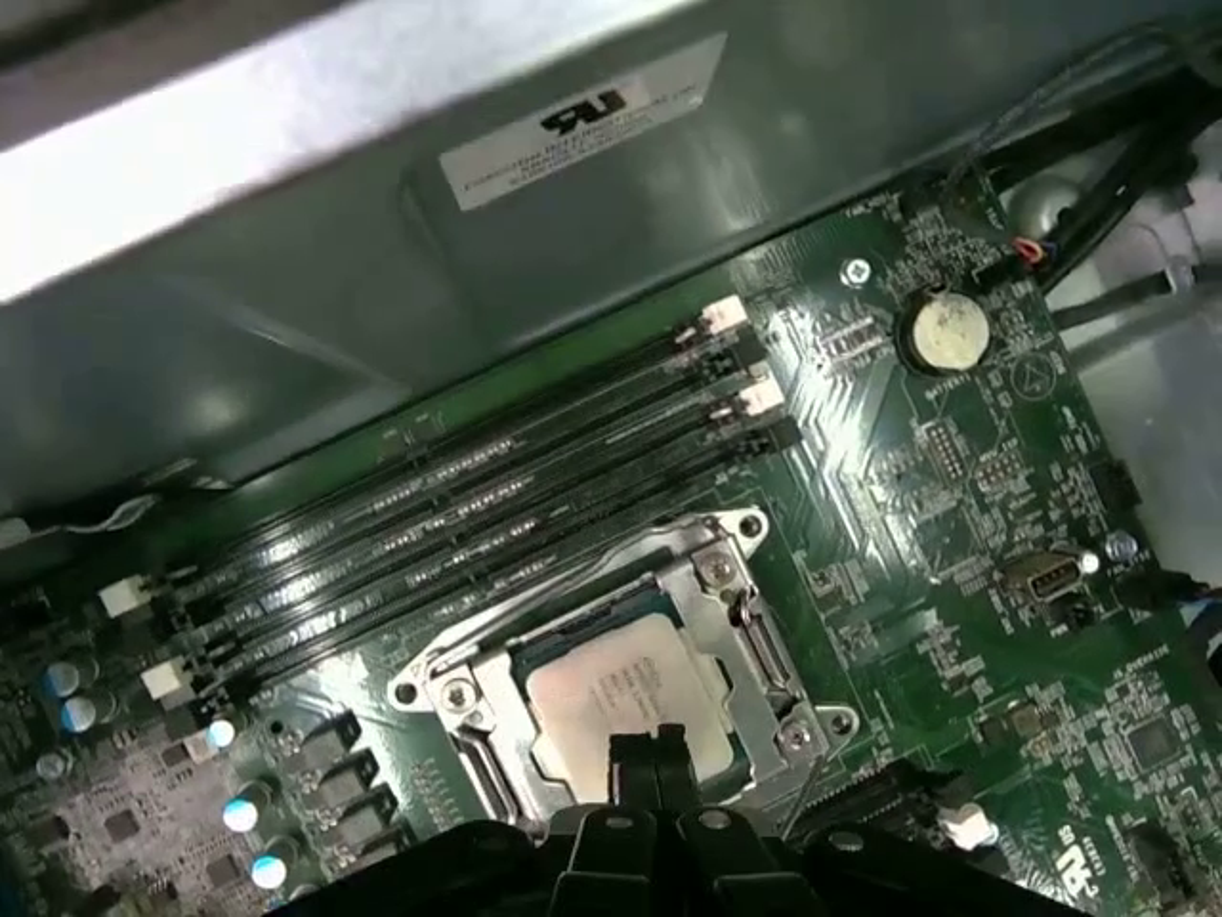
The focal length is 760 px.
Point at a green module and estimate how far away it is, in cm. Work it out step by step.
Pixel: (842, 428)
Edge pixels: (96, 554), (1152, 554)
Span in the image = 1152 − 96 = 1056 px
Real span ≈ 26.7 cm
Depth = focal length × real span ÷ span in the image = 760 × 26.7 ÷ 1056 = 19.2 cm
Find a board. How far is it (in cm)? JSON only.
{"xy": [1075, 711], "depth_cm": 19.8}
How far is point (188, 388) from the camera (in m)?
0.104
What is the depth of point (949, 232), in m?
0.194
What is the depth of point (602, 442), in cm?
18.6
